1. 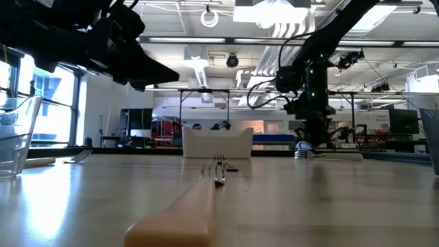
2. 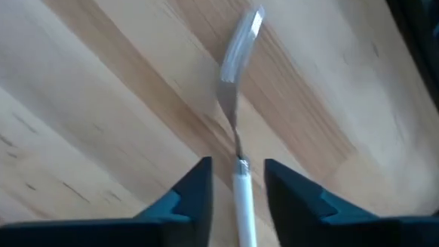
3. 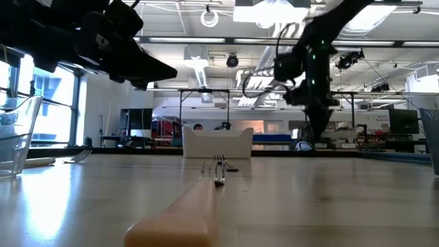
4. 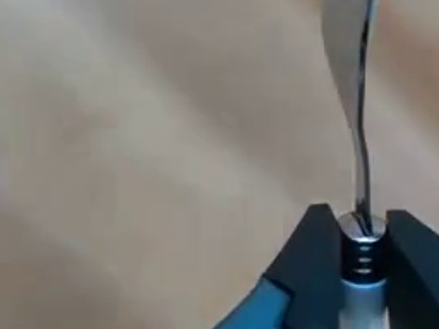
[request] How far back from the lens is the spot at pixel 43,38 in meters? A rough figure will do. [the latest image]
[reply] ~0.15 metres.
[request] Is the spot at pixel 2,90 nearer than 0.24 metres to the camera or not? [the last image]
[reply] Yes.
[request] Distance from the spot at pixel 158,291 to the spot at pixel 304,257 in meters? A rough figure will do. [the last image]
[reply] ~0.10 metres.
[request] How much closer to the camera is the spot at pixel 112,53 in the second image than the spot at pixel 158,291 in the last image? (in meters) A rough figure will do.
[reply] 0.05 metres.
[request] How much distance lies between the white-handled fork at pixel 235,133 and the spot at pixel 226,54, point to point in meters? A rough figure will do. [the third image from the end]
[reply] ~0.05 metres.
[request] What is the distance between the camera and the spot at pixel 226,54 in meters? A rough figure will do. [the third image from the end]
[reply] ~0.13 metres.
